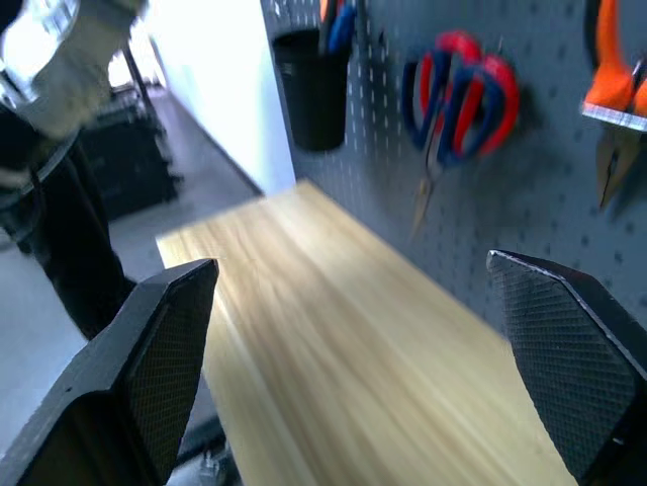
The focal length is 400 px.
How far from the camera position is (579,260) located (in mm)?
302

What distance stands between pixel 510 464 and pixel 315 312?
245mm

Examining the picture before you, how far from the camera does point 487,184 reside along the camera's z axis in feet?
1.156

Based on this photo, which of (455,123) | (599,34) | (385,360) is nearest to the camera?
(599,34)

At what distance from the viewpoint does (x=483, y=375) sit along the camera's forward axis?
1.251 feet

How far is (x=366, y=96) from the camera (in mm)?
467

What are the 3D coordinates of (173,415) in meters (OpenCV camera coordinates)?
(-0.027, 0.032, 0.073)

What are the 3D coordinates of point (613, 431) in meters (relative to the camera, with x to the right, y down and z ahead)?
(0.047, 0.030, 0.062)

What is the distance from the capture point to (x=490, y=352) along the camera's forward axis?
39.9 cm

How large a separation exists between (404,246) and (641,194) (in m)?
0.308

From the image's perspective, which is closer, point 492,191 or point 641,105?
point 641,105

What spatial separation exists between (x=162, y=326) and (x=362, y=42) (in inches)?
17.00

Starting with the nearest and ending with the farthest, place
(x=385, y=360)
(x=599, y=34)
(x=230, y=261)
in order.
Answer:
(x=599, y=34)
(x=385, y=360)
(x=230, y=261)

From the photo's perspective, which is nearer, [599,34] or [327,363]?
[599,34]

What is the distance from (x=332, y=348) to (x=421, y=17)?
332mm

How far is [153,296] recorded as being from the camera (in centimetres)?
7.4

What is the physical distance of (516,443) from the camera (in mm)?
325

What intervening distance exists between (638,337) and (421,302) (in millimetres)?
416

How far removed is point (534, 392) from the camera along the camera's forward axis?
83 mm

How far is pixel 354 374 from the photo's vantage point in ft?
1.320

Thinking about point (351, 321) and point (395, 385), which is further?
point (351, 321)

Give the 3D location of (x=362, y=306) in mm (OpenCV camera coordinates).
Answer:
(53, 77, 476)
